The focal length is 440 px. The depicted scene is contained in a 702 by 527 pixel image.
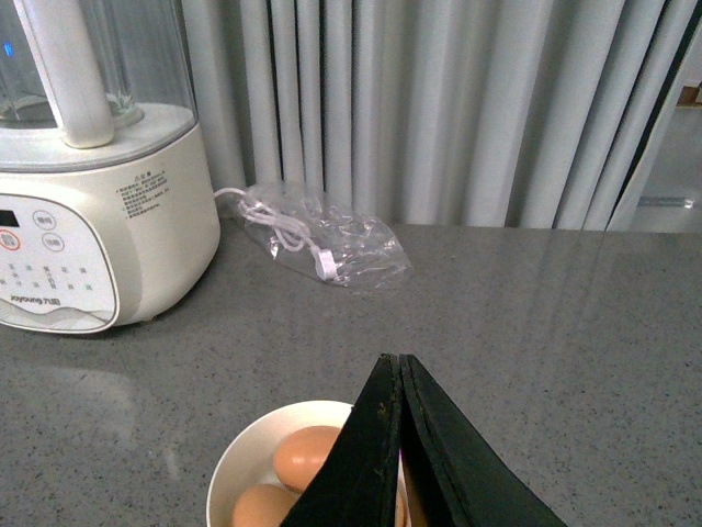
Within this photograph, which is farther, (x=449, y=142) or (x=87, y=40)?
(x=449, y=142)

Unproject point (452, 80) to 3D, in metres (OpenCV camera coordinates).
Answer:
(0.123, -0.229, 0.529)

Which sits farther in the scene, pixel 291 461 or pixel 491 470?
pixel 291 461

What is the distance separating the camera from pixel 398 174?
24.66 inches

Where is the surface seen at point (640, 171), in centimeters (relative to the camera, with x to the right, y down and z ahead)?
(39.0, -13.2, 58.6)

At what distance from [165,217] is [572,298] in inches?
16.74

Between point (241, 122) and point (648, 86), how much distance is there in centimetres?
50.3

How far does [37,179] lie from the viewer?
312 mm

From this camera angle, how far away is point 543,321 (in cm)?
44.4

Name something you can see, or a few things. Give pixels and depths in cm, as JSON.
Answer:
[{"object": "white bowl", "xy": [236, 473], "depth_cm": 25.9}]

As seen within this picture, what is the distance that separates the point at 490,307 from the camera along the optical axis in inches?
18.23

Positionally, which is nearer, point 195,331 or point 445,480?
point 445,480

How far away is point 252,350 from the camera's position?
15.76 inches

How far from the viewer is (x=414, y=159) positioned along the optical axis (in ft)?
1.961

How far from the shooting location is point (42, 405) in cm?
34.4

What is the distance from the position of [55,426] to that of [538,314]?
443 millimetres

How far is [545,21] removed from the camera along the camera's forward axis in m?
0.477

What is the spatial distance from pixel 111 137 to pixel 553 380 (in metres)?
0.417
